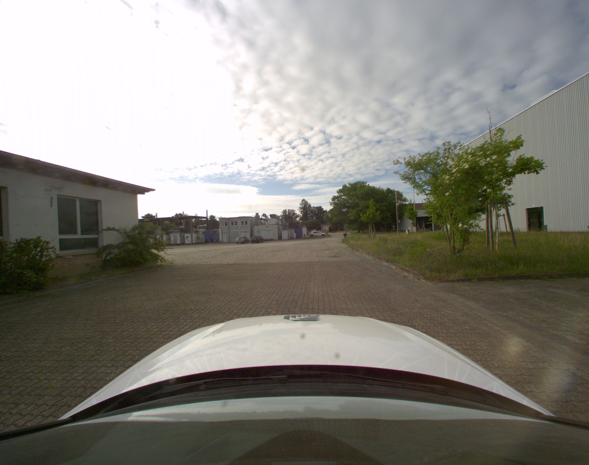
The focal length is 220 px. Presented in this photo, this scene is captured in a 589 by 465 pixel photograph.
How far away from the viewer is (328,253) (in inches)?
612

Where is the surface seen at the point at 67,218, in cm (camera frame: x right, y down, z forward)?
(-908, -49, 865)

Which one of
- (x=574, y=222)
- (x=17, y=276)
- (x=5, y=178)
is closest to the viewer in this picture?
(x=17, y=276)

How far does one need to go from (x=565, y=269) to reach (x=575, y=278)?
504 millimetres

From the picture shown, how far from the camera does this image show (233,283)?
6772mm

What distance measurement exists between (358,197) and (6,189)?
67365 mm

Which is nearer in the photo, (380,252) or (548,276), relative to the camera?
(548,276)

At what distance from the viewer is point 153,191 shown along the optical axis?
486 inches

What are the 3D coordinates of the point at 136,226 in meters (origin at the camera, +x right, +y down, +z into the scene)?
(-8.37, -0.25, 11.40)

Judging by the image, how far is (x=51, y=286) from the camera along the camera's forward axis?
6.74m

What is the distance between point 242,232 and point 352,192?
119ft

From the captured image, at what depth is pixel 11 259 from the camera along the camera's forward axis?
19.2 ft

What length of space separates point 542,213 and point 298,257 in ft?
106

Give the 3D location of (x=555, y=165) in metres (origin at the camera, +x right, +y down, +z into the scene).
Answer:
(26.74, -6.71, 22.95)

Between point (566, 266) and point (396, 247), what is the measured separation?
505 cm

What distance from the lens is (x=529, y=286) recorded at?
16.6 feet

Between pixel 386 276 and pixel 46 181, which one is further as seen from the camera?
pixel 46 181

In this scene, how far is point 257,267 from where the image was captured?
10.1m

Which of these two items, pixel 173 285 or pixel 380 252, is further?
pixel 380 252

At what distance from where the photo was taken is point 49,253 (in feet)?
26.2

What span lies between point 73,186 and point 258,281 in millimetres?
8636

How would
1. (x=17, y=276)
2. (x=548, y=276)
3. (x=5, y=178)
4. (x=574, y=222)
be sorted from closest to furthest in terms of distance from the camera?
(x=548, y=276) → (x=17, y=276) → (x=5, y=178) → (x=574, y=222)

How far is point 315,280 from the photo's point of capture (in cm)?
689
